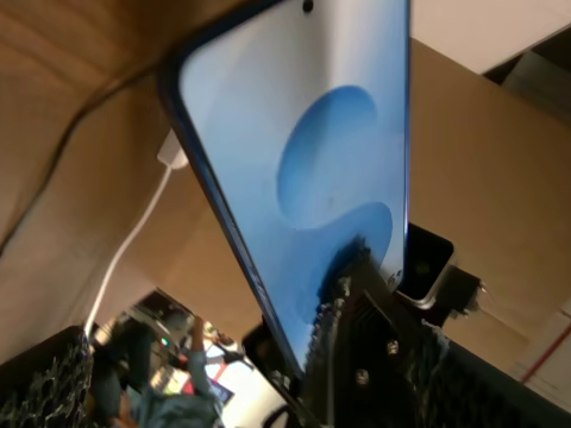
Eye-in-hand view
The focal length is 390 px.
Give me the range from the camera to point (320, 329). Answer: 147 mm.
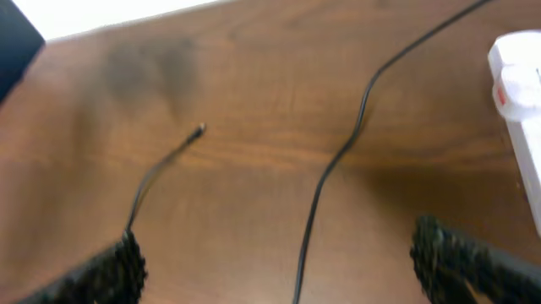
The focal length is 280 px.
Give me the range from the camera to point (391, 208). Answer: 272 mm.
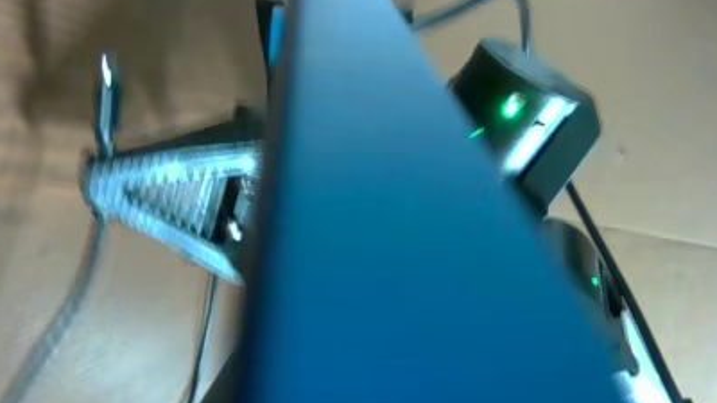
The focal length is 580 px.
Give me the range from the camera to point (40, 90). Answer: 242 mm.
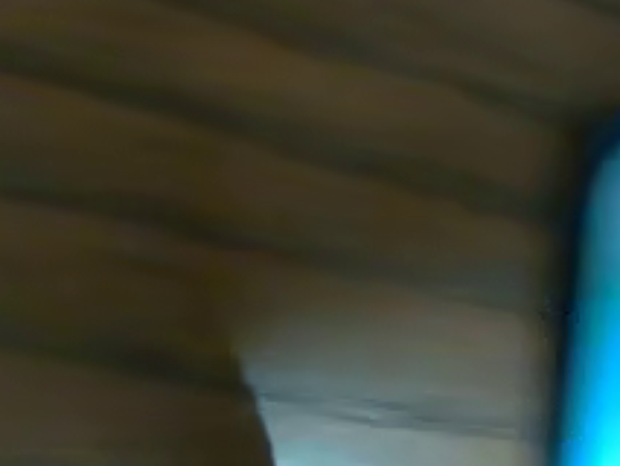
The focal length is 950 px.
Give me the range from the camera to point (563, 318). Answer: 99 mm.
